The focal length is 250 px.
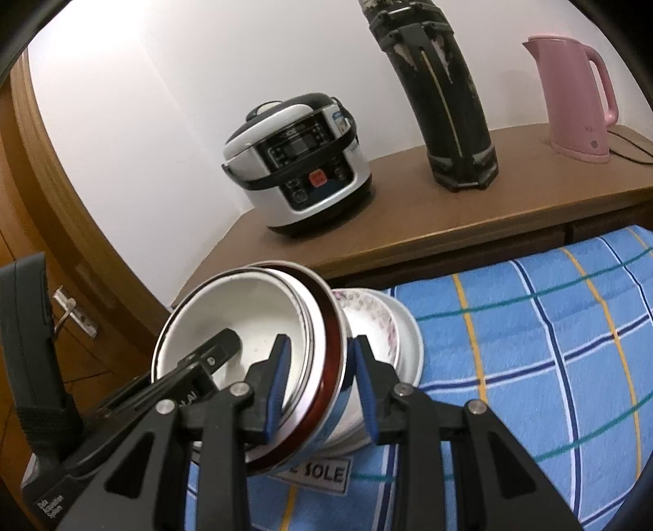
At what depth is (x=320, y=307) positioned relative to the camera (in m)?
0.118

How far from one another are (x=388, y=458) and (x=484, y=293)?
0.184 metres

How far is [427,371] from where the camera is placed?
194 mm

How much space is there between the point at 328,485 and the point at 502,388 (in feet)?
0.534

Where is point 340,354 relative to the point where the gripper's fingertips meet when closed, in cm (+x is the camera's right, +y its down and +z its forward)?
(0.8, -0.5, -2.8)

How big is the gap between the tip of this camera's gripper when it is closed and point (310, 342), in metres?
0.026

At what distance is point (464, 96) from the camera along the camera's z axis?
21.1 cm

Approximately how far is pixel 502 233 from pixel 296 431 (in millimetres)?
289

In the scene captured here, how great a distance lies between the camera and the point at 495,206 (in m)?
0.238

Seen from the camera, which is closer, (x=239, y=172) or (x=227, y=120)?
(x=239, y=172)

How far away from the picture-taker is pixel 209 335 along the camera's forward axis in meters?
0.162

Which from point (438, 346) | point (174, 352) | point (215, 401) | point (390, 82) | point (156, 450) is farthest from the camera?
point (390, 82)

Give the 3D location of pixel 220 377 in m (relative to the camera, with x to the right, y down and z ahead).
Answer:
(-0.069, 0.070, 0.158)

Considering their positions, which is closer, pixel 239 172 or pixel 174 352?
pixel 174 352

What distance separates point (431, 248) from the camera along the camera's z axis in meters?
0.268

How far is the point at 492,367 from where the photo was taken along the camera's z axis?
16.4 centimetres

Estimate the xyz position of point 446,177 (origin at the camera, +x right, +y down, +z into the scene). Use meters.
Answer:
(0.187, -0.150, 0.310)

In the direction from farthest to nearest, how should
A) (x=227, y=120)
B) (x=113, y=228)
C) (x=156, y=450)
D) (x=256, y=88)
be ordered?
(x=227, y=120)
(x=256, y=88)
(x=113, y=228)
(x=156, y=450)

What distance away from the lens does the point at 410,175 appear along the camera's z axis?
406 millimetres

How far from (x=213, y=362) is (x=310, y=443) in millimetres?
79

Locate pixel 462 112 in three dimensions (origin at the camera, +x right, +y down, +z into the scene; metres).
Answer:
(0.180, -0.208, 0.221)

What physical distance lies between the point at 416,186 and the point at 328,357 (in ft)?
1.167

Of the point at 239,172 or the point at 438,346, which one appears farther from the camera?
the point at 239,172

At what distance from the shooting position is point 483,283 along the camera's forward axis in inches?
9.01

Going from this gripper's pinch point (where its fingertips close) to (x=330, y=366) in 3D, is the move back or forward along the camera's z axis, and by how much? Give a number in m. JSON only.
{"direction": "back", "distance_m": 0.030}

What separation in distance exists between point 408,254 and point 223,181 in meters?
0.633

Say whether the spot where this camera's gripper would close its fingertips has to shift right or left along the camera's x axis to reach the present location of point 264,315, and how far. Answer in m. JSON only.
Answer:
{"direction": "left", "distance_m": 0.036}
